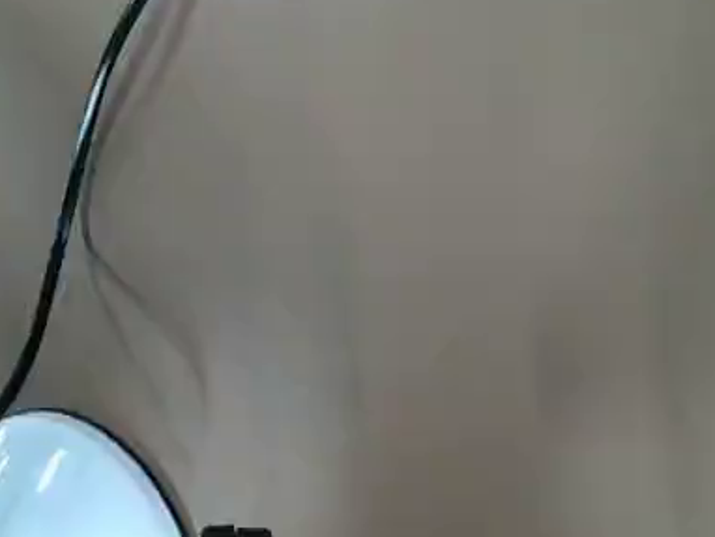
distance camera to the spot at pixel column 569, row 320	21 cm
the spot at pixel column 611, row 300 distance from lens	21 cm
the spot at pixel column 294, row 487 camera depth	25 cm
the spot at pixel column 627, row 8 camera depth	20 cm
the spot at pixel column 335, row 412 depth	24 cm
the spot at pixel column 70, row 352 distance from viewpoint	29 cm
